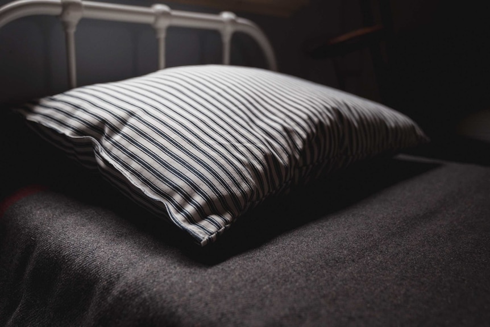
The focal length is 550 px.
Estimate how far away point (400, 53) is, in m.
1.763
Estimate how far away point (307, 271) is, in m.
0.782
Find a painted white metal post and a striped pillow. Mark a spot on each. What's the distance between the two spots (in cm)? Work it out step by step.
Painted white metal post: pixel (161, 29), depth ~ 131.8 cm
Striped pillow: pixel (216, 136), depth ~ 89.6 cm
Gap in the image plane ~ 31.4 cm
Depth gap = 131.8 - 89.6 = 42.2 cm
Straight-line distance = sqrt(gap in the image plane**2 + depth gap**2) = sqrt(31.4**2 + 42.2**2) = 52.6 cm
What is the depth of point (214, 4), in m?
1.548
